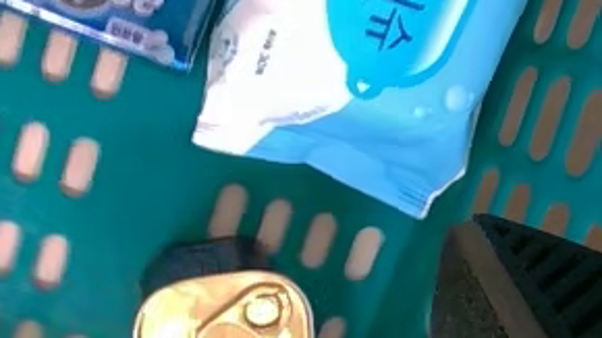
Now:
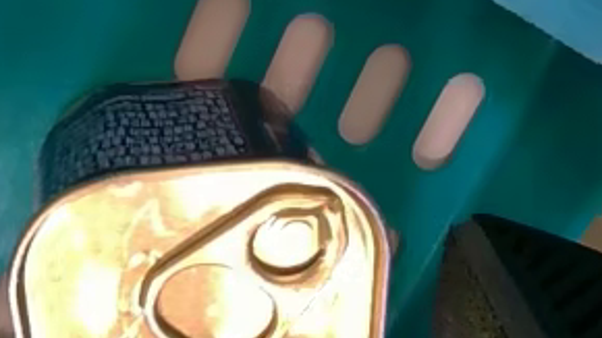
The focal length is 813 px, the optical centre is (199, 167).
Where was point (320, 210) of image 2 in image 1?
[277, 294]
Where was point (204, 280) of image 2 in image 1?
[225, 332]
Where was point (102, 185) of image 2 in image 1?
[174, 286]
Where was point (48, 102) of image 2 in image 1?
[143, 253]
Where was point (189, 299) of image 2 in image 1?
out of view
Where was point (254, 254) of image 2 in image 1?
[247, 317]
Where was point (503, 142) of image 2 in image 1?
[397, 263]
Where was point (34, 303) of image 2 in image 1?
out of view
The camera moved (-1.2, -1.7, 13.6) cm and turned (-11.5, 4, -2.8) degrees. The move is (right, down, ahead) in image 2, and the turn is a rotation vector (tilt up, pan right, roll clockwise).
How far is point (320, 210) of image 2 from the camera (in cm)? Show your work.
Same point in image 1: (277, 294)
Lens distortion: small
With the camera's turn undone = (277, 294) rotated by (11.5, -4, 2.8) degrees = (217, 132)
Shift in x = 217 − 320 = -103 px
Pixels from centre = 217 − 199 = 18 px
Depth = (focal length × move right − pixels from centre × move ahead) ÷ shift = (813 × (-1.2) − 18 × 13.6) ÷ (-103) = (-975.6 − 244.8) ÷ (-103) = -1220.4 ÷ (-103) = 11.8 cm
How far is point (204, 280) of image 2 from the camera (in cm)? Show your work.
Same point in image 1: (225, 332)
Lens distortion: small
With the camera's turn undone = (225, 332) rotated by (11.5, -4, 2.8) degrees = (164, 166)
Shift in y = 166 − 280 = -114 px
Pixels from centre = 166 − 167 = -1 px
Depth = (focal length × move down − pixels from centre × move ahead) ÷ shift = (813 × (-1.7) − (-1) × 13.6) ÷ (-114) = (-1382.1 − (-13.6)) ÷ (-114) = -1368.5 ÷ (-114) = 12.0 cm
